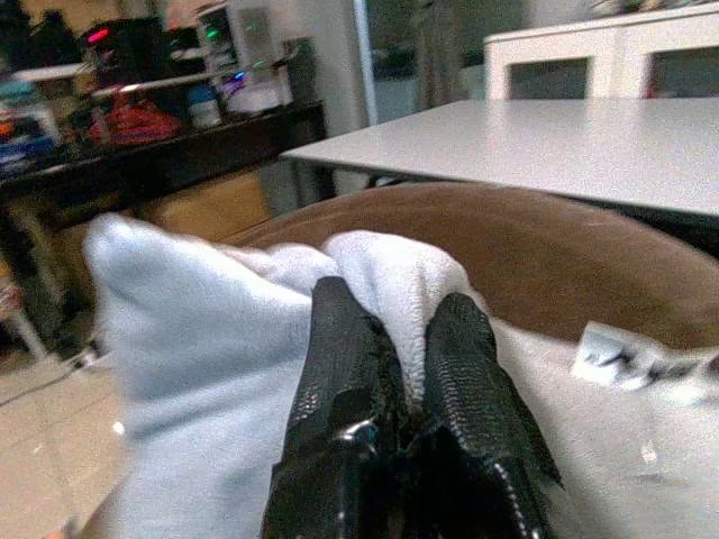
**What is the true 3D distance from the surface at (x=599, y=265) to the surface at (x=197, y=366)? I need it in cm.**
Somewhere around 43.0 centimeters.

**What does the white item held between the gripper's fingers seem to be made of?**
Soft fabric

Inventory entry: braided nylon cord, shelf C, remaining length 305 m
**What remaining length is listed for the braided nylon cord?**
305 m

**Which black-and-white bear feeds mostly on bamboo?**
The giant panda

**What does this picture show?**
It shows a black gripper holding up a white cloth in a cluttered indoor room.

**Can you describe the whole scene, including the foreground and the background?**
A black two-fingered gripper is pinching a piece of white cloth over a rounded brown surface. Behind it is a pale tabletop with a white cabinet beyond, and on the left a dark desk holds assorted items and equipment with small glowing lights.

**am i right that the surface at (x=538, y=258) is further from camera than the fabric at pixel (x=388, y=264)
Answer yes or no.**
yes

